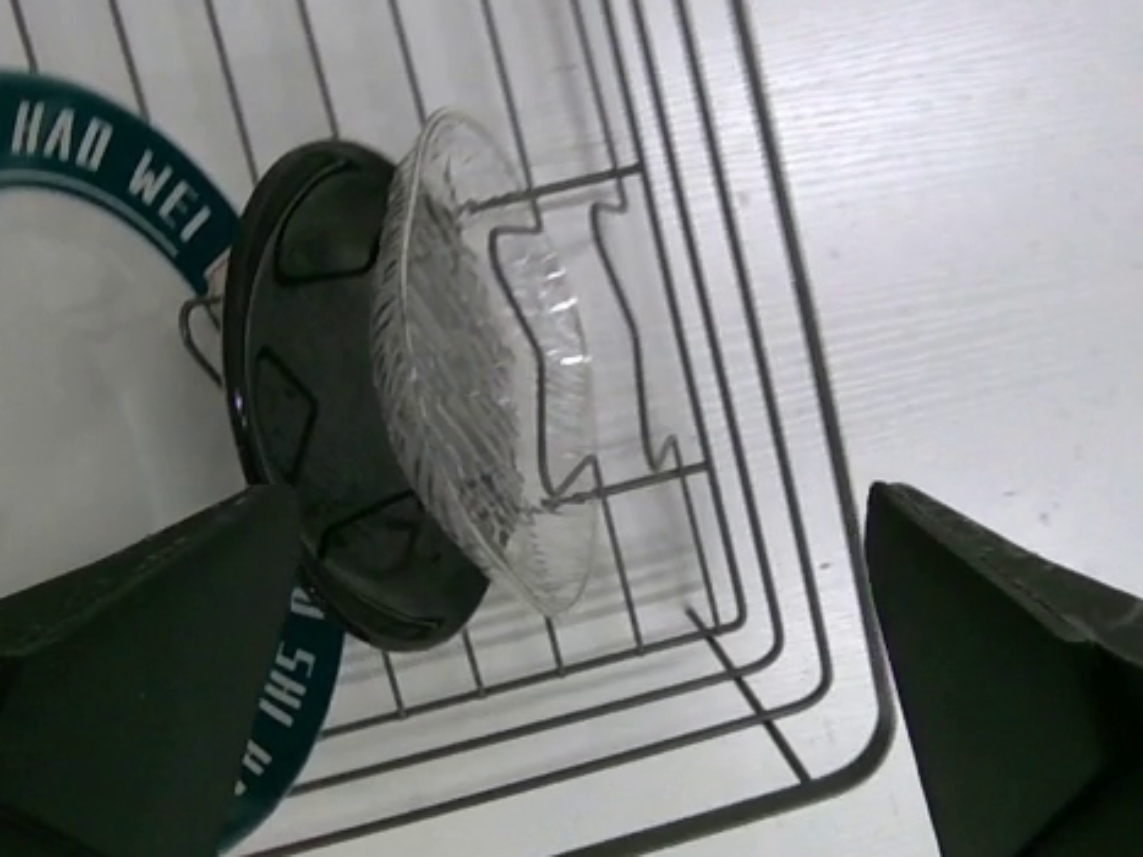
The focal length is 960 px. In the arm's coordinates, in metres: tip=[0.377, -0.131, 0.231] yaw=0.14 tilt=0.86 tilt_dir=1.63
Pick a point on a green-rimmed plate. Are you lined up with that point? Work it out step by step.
Green-rimmed plate: pixel (20, 233)
Where the gripper would land if it went straight down: (543, 423)
Offset right in the image ≈ -0.132 m
Offset up in the image ≈ 0.055 m
Image right, in the arm's axes = (cos(yaw), sin(yaw)) = (cos(0.14), sin(0.14)) = (0.990, 0.140)
Image up, in the arm's axes = (-sin(yaw), cos(yaw)) = (-0.140, 0.990)
Move = offset right · image right + offset up · image up = -0.132 · (0.990, 0.140) + 0.055 · (-0.140, 0.990) = (-0.138, 0.036) m
Goal = tip + move = (0.377, -0.131) + (-0.138, 0.036) = (0.239, -0.095) m
Distance to move = √((-0.138)² + 0.036²) = 0.143 m
Lined up (within 0.02 m)? 0.143 ≥ 0.02, so no
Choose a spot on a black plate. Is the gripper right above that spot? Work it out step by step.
Black plate: pixel (378, 559)
Where the gripper would land if it went straight down: (543, 423)
Offset right in the image ≈ -0.049 m
Offset up in the image ≈ -0.033 m
Image right, in the arm's axes = (cos(yaw), sin(yaw)) = (cos(0.14), sin(0.14)) = (0.990, 0.140)
Image up, in the arm's axes = (-sin(yaw), cos(yaw)) = (-0.140, 0.990)
Move = offset right · image right + offset up · image up = -0.049 · (0.990, 0.140) + (-0.033) · (-0.140, 0.990) = (-0.044, -0.040) m
Goal = tip + move = (0.377, -0.131) + (-0.044, -0.040) = (0.333, -0.171) m
Distance to move = √((-0.044)² + (-0.040)²) = 0.059 m
Lined up (within 0.02 m)? 0.059 ≥ 0.02, so no
